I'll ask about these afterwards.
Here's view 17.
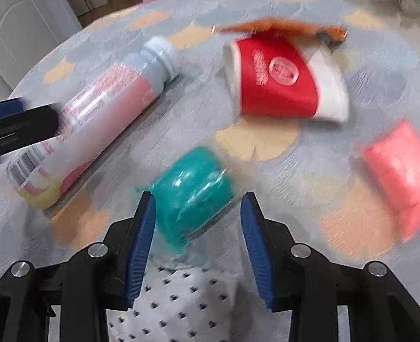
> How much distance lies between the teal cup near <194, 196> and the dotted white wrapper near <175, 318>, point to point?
Approximately 6.4 cm.
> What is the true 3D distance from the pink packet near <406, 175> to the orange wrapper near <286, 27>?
About 12.4 cm.
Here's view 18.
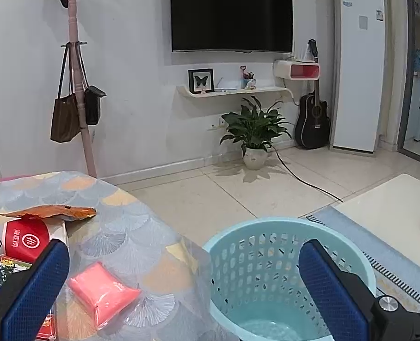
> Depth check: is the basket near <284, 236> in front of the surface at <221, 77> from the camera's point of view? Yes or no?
Yes
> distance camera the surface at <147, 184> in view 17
That's 18.1 cm.
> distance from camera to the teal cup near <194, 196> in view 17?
Depth: 13.8 cm.
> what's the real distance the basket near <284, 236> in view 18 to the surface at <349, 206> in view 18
I get 62.6 cm.
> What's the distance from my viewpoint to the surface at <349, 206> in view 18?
It's about 97.9 cm away.
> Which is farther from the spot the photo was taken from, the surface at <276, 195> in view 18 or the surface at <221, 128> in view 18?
The surface at <221, 128> in view 18 is farther.
